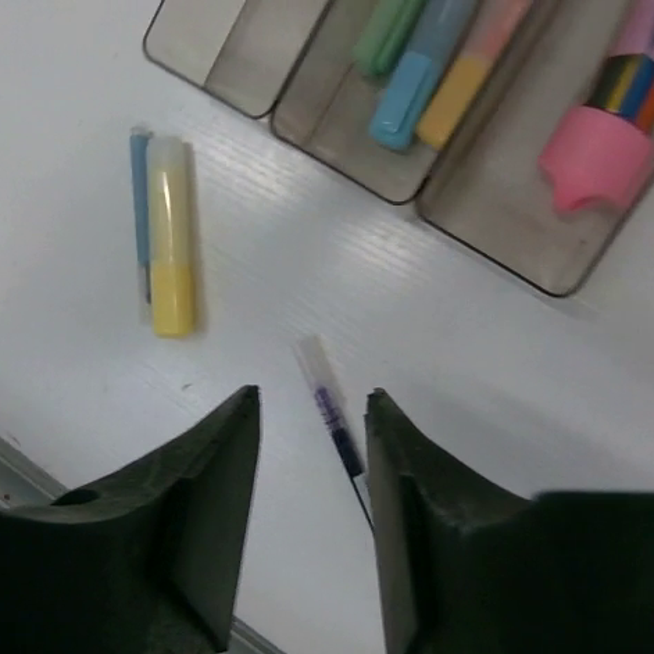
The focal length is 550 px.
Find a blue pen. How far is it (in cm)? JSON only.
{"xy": [442, 24], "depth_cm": 26.8}
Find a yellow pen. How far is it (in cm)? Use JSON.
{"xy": [442, 110], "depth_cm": 26.8}
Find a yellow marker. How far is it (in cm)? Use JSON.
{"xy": [168, 153], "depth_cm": 31.9}
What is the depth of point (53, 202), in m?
0.350
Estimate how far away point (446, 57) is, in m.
0.269
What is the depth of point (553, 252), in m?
0.280
